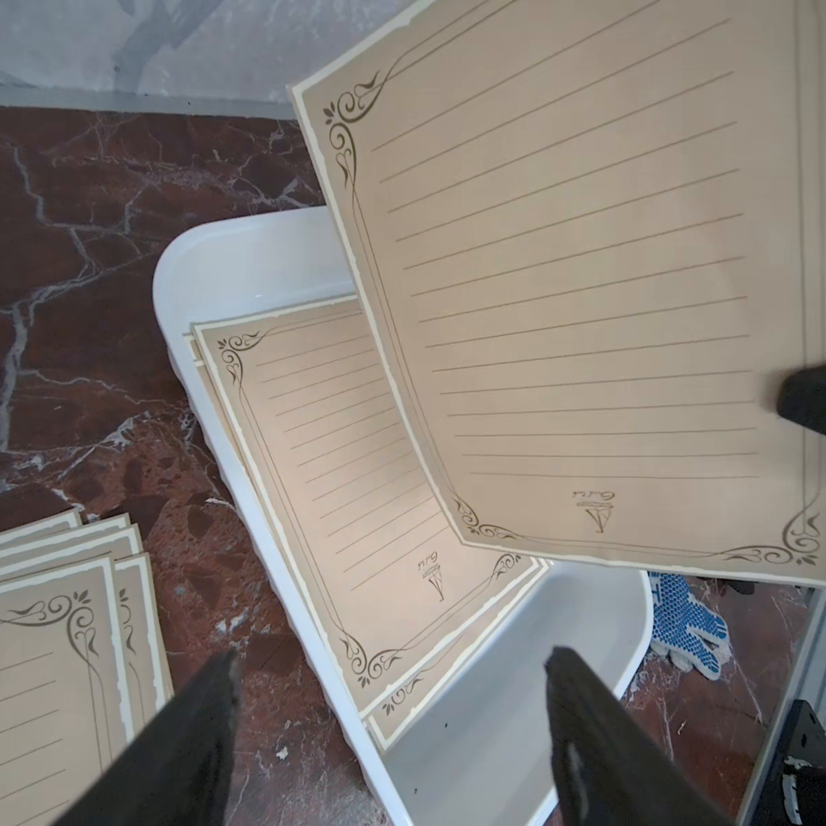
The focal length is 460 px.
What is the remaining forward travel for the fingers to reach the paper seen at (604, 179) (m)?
Around 0.113 metres to go.
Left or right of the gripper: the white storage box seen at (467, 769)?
It's right for the white storage box seen at (467, 769).
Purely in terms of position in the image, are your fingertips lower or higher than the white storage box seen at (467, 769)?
In the image, the fingertips appear higher than the white storage box seen at (467, 769).
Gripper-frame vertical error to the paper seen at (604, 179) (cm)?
The up/down move of the end effector in its own frame that lines it up with the paper seen at (604, 179) is 8.3 centimetres up.
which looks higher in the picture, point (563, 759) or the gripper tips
In the picture, the gripper tips appear higher than point (563, 759).
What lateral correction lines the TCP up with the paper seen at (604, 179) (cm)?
7.3 centimetres right.
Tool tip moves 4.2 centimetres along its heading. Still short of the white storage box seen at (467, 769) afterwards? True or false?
True
